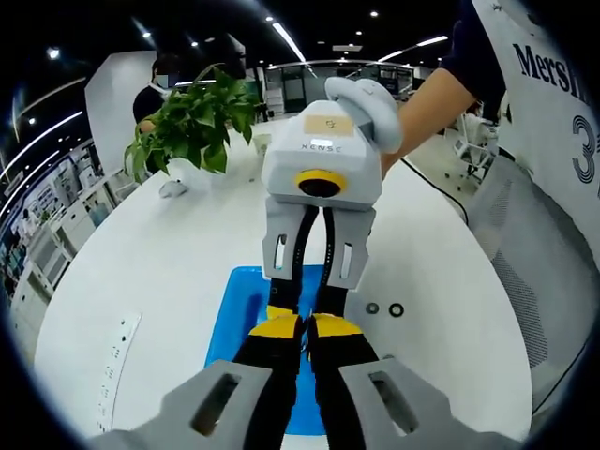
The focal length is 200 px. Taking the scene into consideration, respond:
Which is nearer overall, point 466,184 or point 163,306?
point 163,306

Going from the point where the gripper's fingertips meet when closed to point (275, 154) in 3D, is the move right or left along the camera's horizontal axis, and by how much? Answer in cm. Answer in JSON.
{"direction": "left", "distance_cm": 1.8}

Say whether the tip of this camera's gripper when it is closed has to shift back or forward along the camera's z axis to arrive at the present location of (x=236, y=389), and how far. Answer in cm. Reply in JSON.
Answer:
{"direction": "back", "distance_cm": 7.5}

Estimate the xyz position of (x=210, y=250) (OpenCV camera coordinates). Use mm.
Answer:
(-164, 45, 319)

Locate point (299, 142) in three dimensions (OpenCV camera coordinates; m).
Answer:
(-0.002, -0.041, 0.091)

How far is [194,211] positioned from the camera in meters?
0.433

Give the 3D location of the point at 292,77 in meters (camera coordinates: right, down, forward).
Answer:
(-0.346, -4.431, 4.704)

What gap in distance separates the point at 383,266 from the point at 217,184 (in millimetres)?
500

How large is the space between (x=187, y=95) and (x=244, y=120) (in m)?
0.184

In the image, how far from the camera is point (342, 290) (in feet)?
0.451

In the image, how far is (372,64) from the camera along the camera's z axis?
4107mm

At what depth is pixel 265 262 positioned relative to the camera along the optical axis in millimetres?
148

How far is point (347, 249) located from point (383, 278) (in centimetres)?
13.4

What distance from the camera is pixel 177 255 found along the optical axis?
1.032 feet

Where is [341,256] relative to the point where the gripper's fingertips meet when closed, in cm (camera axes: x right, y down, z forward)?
(2.4, -3.6, 2.6)

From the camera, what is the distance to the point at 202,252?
31.7 centimetres

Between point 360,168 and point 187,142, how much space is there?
0.413 meters

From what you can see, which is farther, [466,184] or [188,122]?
[466,184]

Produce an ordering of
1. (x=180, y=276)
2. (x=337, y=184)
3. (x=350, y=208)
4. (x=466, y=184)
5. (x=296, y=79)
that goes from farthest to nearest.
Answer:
(x=296, y=79) → (x=466, y=184) → (x=180, y=276) → (x=350, y=208) → (x=337, y=184)

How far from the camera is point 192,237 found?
353mm

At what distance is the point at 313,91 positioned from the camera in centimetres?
490.6

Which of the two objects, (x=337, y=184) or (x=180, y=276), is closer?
(x=337, y=184)

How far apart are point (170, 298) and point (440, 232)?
1.515 ft

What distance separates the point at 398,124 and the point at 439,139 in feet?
16.545

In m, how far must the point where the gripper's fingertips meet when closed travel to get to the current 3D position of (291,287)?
0.032

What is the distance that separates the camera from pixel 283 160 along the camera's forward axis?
0.095m

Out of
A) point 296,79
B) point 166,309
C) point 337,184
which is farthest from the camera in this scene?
point 296,79
